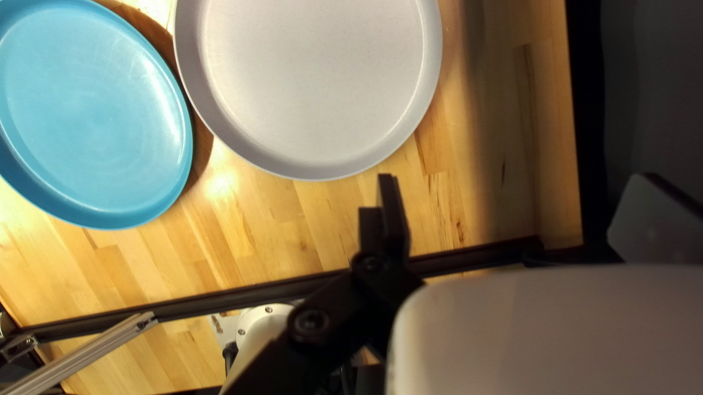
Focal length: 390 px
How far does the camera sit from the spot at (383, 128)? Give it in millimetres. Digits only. 399
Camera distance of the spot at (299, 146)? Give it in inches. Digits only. 16.3
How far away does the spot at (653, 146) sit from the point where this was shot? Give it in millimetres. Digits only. 398
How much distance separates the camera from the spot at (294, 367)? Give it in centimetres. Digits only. 8.6
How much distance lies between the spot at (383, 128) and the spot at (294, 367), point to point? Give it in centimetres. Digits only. 33.4
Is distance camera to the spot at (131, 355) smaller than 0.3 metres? No
